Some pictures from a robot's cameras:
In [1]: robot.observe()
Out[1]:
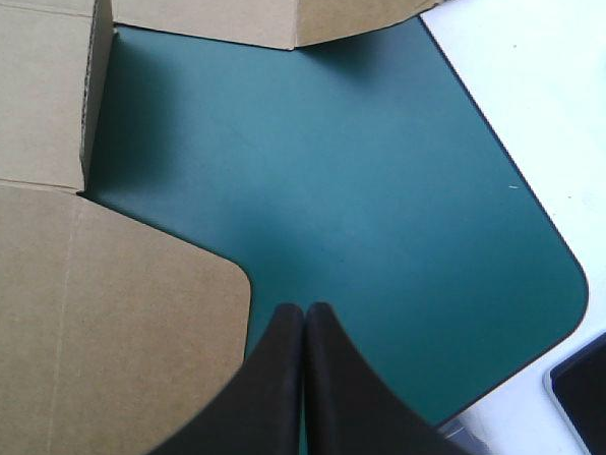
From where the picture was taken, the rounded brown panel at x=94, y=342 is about 10.6 inches away.
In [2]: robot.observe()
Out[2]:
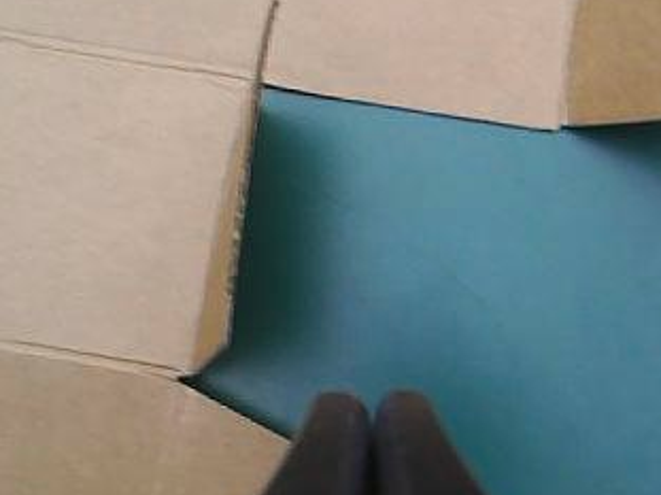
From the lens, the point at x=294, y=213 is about 13.5 inches away.
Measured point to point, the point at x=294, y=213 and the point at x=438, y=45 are 2.9 inches apart.
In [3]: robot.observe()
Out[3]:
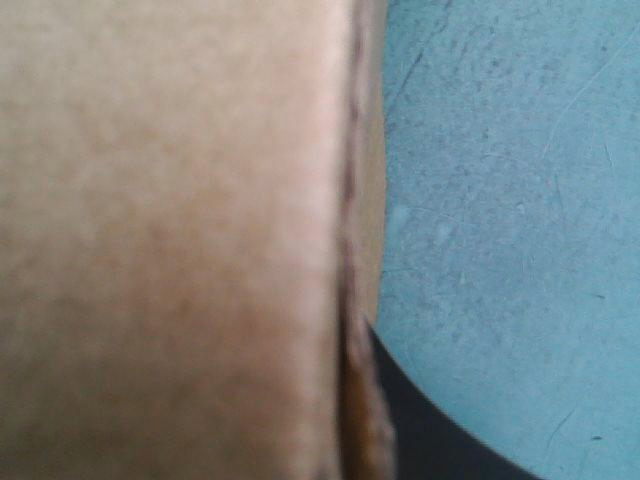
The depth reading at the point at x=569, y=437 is 7.7 inches.
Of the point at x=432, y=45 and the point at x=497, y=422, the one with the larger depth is the point at x=432, y=45.
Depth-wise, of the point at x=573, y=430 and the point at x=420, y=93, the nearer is the point at x=573, y=430.
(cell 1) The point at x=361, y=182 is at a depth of 11.3 inches.
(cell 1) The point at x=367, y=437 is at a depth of 2.7 inches.
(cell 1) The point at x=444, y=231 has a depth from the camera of 11.3 inches.
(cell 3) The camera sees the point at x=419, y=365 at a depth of 8.2 inches.
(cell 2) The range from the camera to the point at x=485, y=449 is 12.8 inches.
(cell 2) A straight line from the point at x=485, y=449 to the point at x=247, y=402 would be 3.0 inches long.
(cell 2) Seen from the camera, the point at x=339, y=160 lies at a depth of 13.5 inches.
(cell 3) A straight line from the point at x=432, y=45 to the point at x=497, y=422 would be 7.0 inches long.
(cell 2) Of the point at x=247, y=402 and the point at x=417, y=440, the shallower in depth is the point at x=417, y=440.
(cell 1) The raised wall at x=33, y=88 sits 10.8 inches from the camera.
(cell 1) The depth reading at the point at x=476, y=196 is 11.4 inches.
